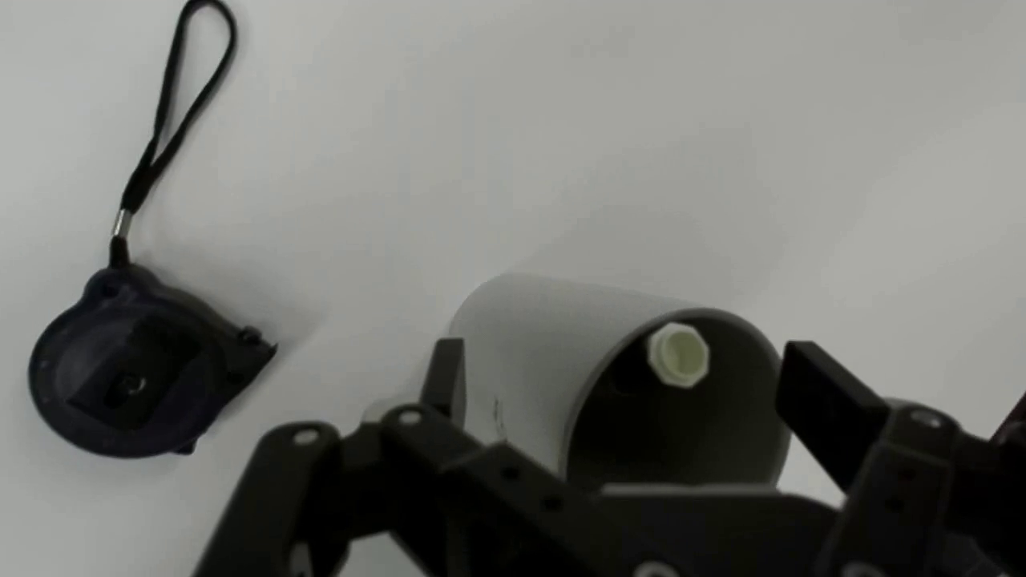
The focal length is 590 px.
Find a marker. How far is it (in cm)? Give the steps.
Position in the image: (679, 355)
Edges: (658, 329), (698, 382)
Size in the image = sqrt((698 - 658)^2 + (382 - 329)^2) = 66 px
Actual size ≈ 1.6 cm
Distance from the camera = focal length * actual size / size in the image = 590 * 1.6 / 66 = 14.3 cm
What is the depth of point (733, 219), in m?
0.334
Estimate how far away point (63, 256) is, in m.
0.211
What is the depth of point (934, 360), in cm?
43.0
